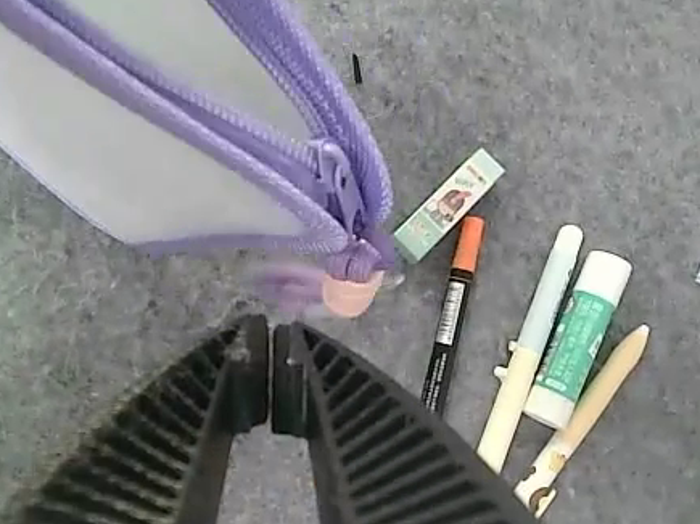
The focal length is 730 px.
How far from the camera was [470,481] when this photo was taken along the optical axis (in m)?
0.095

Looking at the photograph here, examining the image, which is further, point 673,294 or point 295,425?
point 673,294

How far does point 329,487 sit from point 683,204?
1.043 feet

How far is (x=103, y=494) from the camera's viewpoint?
89 mm

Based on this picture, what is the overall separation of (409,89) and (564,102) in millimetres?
77

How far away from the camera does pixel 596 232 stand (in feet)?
1.167

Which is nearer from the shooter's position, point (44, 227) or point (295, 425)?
point (295, 425)

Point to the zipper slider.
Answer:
(333, 171)

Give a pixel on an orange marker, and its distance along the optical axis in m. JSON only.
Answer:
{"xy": [451, 314], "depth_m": 0.335}

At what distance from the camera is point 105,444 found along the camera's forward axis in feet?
0.318

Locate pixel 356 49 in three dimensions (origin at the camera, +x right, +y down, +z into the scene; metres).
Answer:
(0.003, -0.103, 0.349)

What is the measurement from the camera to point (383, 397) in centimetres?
11.2

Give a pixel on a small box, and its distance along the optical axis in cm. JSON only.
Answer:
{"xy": [451, 203], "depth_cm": 34.2}

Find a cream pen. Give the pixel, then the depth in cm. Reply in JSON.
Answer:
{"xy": [591, 417], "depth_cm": 33.7}

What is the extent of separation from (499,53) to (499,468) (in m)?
0.194

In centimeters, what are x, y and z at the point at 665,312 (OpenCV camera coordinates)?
(14.8, 2.3, 35.6)

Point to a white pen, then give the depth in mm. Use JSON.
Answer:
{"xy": [533, 344], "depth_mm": 336}

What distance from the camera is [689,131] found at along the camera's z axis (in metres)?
0.369

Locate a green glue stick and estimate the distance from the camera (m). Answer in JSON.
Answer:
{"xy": [578, 335], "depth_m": 0.333}

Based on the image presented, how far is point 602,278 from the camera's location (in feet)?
1.110

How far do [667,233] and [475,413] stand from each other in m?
0.128

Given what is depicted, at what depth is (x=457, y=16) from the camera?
359 millimetres
